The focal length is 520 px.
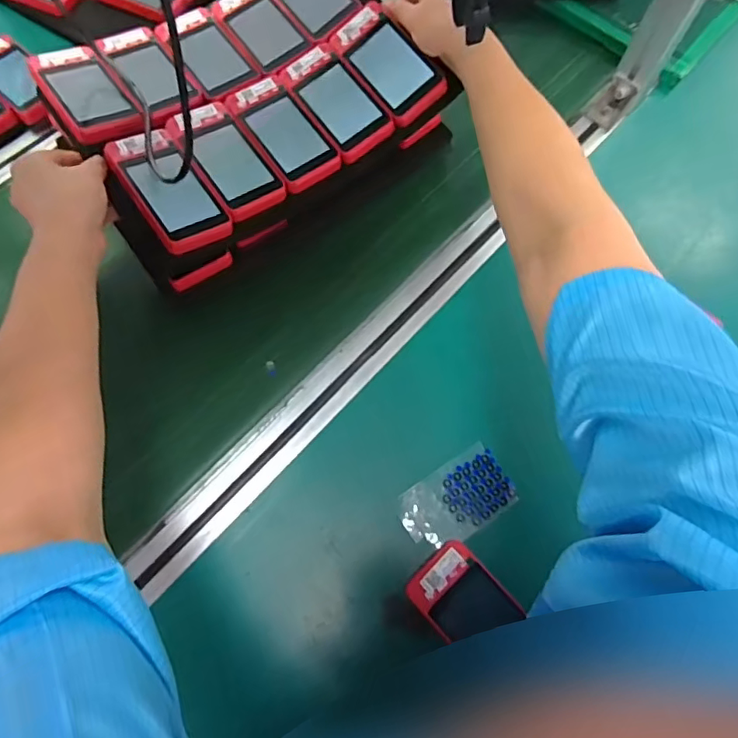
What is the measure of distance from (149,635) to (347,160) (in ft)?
1.398

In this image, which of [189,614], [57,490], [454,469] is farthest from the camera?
[454,469]

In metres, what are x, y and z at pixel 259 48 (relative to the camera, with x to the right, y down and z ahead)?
(-0.114, -0.331, 0.539)

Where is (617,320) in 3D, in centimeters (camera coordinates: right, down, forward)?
(14.0, -2.7, 29.4)

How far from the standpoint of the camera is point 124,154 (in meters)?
0.463

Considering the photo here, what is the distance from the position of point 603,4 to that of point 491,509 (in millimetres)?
657

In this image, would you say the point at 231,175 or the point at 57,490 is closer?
the point at 57,490

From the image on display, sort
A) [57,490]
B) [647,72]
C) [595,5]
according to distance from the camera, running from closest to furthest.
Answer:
[57,490] < [647,72] < [595,5]

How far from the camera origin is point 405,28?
497mm

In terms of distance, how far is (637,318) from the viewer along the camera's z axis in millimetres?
290

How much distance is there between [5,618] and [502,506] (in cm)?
36.3

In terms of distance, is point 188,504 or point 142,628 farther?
point 188,504

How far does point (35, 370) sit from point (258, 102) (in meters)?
0.349

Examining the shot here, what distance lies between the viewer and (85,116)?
56.7cm

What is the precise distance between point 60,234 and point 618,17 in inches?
27.63

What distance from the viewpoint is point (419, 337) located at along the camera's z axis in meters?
0.520

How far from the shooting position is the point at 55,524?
283 mm

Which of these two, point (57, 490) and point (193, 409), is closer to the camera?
point (57, 490)

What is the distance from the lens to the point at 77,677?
21.1 cm

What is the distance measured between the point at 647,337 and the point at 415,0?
412 millimetres

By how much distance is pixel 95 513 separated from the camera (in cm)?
31.4

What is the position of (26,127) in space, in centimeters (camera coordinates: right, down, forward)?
(-38.8, -27.4, 59.2)

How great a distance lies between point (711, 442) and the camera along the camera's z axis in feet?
0.745
